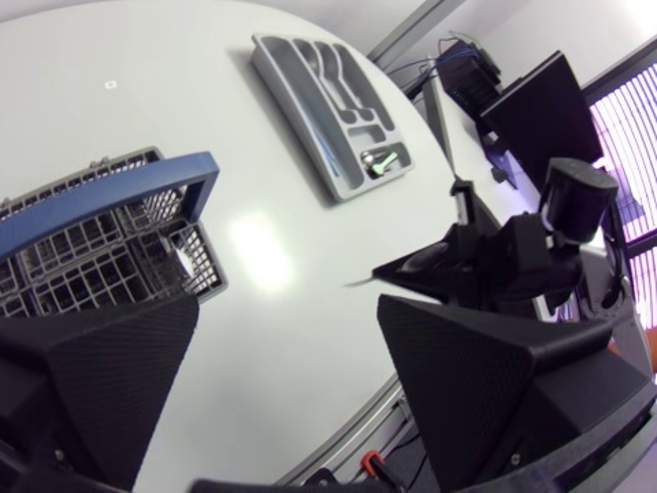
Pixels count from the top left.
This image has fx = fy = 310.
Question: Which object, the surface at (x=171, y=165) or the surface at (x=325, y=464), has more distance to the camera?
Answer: the surface at (x=325, y=464)

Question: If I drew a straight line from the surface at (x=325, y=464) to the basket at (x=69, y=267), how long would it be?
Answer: 14.5 inches

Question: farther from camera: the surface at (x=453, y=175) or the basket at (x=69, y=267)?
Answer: the surface at (x=453, y=175)

